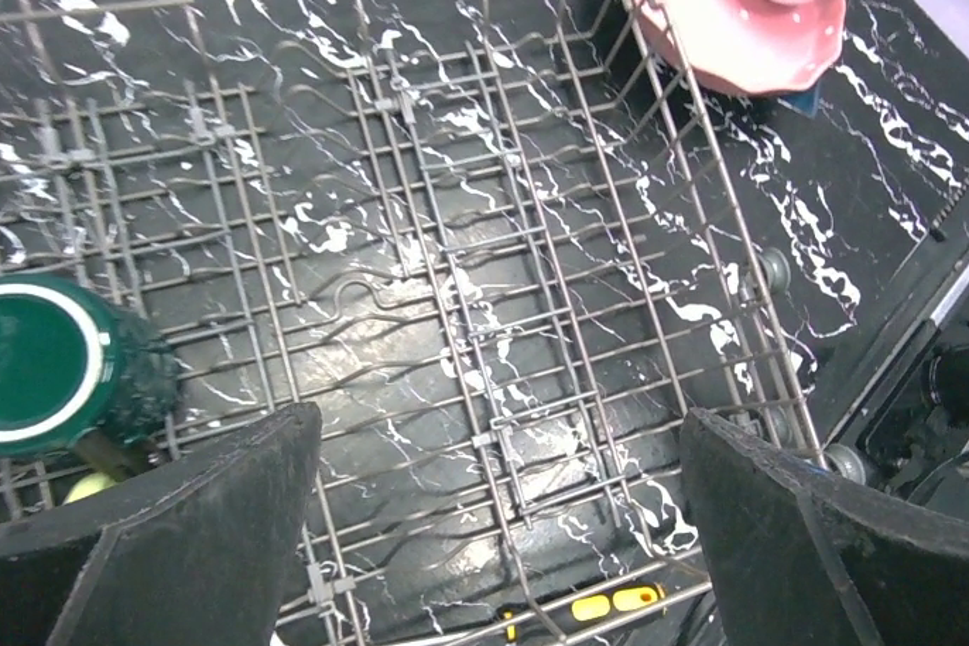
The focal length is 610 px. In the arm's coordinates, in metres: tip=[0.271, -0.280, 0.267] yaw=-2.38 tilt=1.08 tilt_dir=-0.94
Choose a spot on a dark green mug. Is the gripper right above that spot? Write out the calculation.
Dark green mug: at (50, 366)
Spot straight below the gripper: (411, 443)
Error right in the image ~ -0.166 m
Error up in the image ~ 0.029 m
Image right, in the arm's axes = (cos(yaw), sin(yaw)) = (cos(-2.38), sin(-2.38)) = (-0.724, -0.690)
Image up, in the arm's axes = (-sin(yaw), cos(yaw)) = (0.690, -0.724)
Move = error right * image right + error up * image up = -0.166 * (-0.724, -0.690) + 0.029 * (0.690, -0.724) = (0.140, 0.094) m
Target = tip + move = (0.271, -0.280) + (0.140, 0.094) = (0.411, -0.186) m
Distance to move = sqrt(0.140**2 + 0.094**2) = 0.169 m
Lined up (within 0.02 m)? 0.169 >= 0.02, so no
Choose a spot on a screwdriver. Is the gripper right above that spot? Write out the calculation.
Screwdriver: at (608, 600)
Spot straight below the gripper: (411, 443)
Error right in the image ~ 0.120 m
Error up in the image ~ -0.095 m
Image right, in the arm's axes = (cos(yaw), sin(yaw)) = (cos(-2.38), sin(-2.38)) = (-0.724, -0.690)
Image up, in the arm's axes = (-sin(yaw), cos(yaw)) = (0.690, -0.724)
Move = error right * image right + error up * image up = 0.120 * (-0.724, -0.690) + (-0.095) * (0.690, -0.724) = (-0.152, -0.014) m
Target = tip + move = (0.271, -0.280) + (-0.152, -0.014) = (0.119, -0.294) m
Distance to move = sqrt((-0.152)**2 + (-0.014)**2) = 0.153 m
Lined up (within 0.02 m)? 0.153 >= 0.02, so no
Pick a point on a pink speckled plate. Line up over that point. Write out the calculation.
Pink speckled plate: at (762, 45)
Spot straight below the gripper: (411, 443)
Error right in the image ~ 0.241 m
Error up in the image ~ 0.288 m
Image right, in the arm's axes = (cos(yaw), sin(yaw)) = (cos(-2.38), sin(-2.38)) = (-0.724, -0.690)
Image up, in the arm's axes = (-sin(yaw), cos(yaw)) = (0.690, -0.724)
Move = error right * image right + error up * image up = 0.241 * (-0.724, -0.690) + 0.288 * (0.690, -0.724) = (0.024, -0.375) m
Target = tip + move = (0.271, -0.280) + (0.024, -0.375) = (0.295, -0.655) m
Distance to move = sqrt(0.024**2 + (-0.375)**2) = 0.376 m
Lined up before the move (within 0.02 m)? 0.376 >= 0.02, so no
